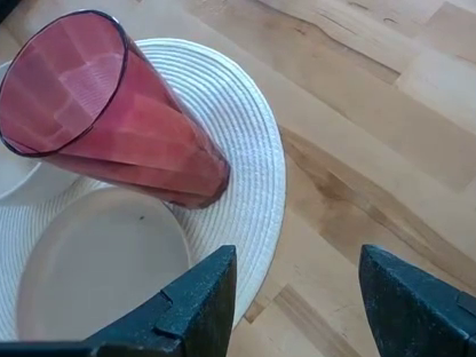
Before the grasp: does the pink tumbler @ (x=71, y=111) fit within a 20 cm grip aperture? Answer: yes
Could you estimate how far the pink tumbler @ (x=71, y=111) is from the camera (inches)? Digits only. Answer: 9.8
